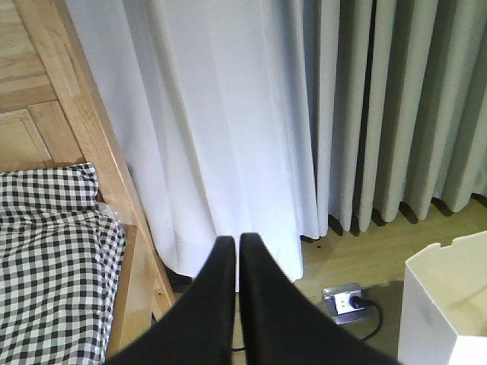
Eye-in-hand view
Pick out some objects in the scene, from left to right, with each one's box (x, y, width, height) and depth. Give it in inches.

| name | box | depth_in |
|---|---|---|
| wooden bed | [0, 0, 174, 357] | 29.9 |
| black white checkered bedding | [0, 201, 125, 163] | 25.9 |
| black white checkered bedding | [0, 163, 98, 53] | 31.9 |
| white curtain | [68, 0, 419, 279] | 36.4 |
| beige curtain | [316, 0, 171, 235] | 42.3 |
| power strip | [322, 283, 49, 41] | 44.8 |
| white box | [398, 231, 89, 134] | 22.5 |

